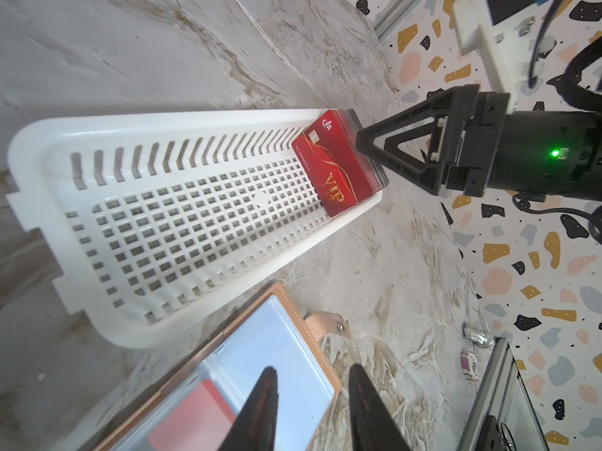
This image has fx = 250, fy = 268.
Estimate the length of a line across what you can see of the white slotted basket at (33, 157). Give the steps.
True span ≈ 17.9 cm
Edge pixels: (56, 260), (288, 109)
Apparent span = √((288 − 56)² + (260 − 109)²) = 277 px
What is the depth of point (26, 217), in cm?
9.9
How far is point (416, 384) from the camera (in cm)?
30.0
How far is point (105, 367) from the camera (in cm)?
13.0
